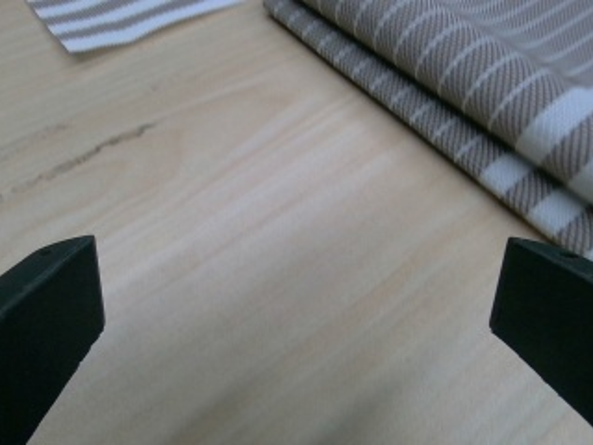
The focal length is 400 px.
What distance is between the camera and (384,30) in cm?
18.5

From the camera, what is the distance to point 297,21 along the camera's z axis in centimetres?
21.5

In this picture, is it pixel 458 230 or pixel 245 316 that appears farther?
pixel 458 230

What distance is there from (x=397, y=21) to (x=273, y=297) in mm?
133

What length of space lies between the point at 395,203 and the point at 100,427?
13.5cm

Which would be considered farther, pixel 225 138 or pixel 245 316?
pixel 225 138

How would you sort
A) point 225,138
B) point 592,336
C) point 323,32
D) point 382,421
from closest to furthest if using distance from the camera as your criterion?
1. point 592,336
2. point 382,421
3. point 225,138
4. point 323,32

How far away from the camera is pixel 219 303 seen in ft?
0.472

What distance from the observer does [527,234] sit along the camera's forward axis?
168 millimetres

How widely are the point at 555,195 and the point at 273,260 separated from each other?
0.111 meters

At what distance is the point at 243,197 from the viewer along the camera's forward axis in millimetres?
166

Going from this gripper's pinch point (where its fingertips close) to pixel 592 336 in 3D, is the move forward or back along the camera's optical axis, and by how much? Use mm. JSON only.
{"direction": "back", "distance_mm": 42}

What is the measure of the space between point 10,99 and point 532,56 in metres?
0.268

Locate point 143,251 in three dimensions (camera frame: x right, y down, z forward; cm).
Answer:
(-5.9, 1.1, 15.1)

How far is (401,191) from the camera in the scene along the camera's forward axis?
6.84 inches

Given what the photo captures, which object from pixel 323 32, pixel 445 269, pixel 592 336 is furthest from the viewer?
pixel 323 32

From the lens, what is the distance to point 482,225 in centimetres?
16.9

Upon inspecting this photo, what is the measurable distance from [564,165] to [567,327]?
0.103 metres

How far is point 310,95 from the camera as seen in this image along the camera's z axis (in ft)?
0.652

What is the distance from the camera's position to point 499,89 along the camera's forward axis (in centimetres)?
16.5

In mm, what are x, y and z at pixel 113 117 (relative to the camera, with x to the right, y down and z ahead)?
(-87, -50, 183)

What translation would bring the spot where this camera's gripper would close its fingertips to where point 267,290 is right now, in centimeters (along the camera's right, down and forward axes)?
(-1.0, 1.7, 3.4)

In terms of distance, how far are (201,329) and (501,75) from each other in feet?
0.496

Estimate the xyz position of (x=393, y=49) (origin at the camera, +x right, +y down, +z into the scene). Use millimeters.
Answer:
(43, -78, 184)

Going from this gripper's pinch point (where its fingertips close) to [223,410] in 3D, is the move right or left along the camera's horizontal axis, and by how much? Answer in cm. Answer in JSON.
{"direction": "left", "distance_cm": 2.3}

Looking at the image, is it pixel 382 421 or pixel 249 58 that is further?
pixel 249 58

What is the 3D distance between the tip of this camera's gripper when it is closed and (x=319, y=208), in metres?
0.055
